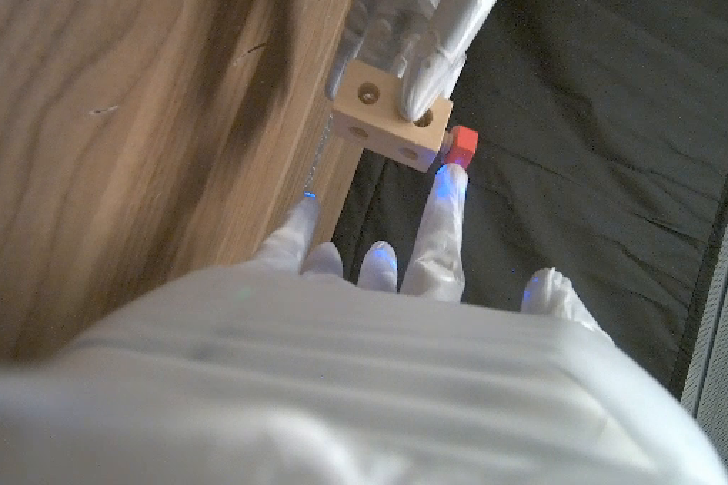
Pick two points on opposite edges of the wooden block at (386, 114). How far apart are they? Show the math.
Actual span ≈ 6.2 cm
Edges: (337, 93), (442, 138)
Span in the image = sqrt((442 - 337)^2 + (138 - 93)^2) = 114 px
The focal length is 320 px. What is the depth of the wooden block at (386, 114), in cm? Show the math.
Distance = focal length * actual span / span in the image = 320 * 6.2 / 114 = 17.4 cm
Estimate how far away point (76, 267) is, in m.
0.143
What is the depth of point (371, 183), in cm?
66.5
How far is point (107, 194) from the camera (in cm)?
14.6
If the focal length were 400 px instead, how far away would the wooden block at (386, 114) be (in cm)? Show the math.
Distance = focal length * actual span / span in the image = 400 * 6.2 / 114 = 21.8 cm
